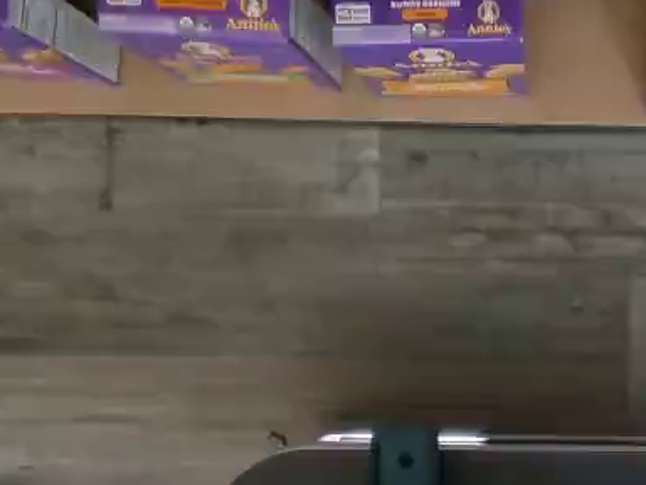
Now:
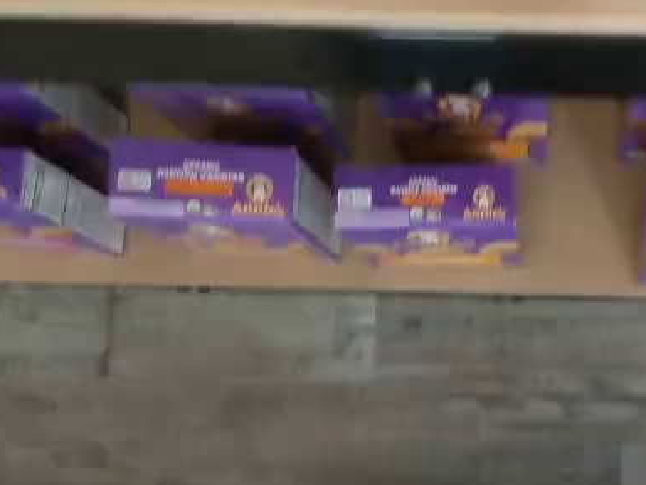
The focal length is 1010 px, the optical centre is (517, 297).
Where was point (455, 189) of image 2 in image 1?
[458, 3]
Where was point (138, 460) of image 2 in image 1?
[147, 294]
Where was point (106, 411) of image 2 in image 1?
[112, 245]
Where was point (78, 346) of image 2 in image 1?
[79, 179]
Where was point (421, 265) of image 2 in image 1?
[425, 92]
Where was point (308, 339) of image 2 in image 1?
[312, 172]
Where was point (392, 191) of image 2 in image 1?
[393, 5]
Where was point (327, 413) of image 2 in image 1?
[333, 247]
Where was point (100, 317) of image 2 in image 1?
[99, 150]
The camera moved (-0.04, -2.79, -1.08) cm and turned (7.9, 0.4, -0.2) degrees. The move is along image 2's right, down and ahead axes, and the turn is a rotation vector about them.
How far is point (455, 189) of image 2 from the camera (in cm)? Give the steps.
In image 1: (458, 3)
Lens distortion: small
Corrected for the turn = (458, 3) rotated by (-7.9, -0.4, 0.2) degrees = (454, 149)
Disparity in y = 149 - 189 = -40 px
Pixels from centre = 149 - 297 = -148 px
Depth = (focal length × move down - pixels from centre × move ahead) / disparity = (1010 × (-2.79) - (-148) × (-1.08)) / (-40) = (-2817.9 - 159.84) / (-40) = -2977.74 / (-40) = 74.4 cm
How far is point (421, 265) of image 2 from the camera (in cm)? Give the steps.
In image 1: (425, 92)
Lens distortion: small
Corrected for the turn = (425, 92) rotated by (-7.9, -0.4, 0.2) degrees = (420, 234)
Disparity in y = 234 - 265 = -31 px
Pixels from centre = 234 - 297 = -63 px
Depth = (focal length × move down - pixels from centre × move ahead) / disparity = (1010 × (-2.79) - (-63) × (-1.08)) / (-31) = (-2817.9 - 68.04) / (-31) = -2885.94 / (-31) = 93.1 cm
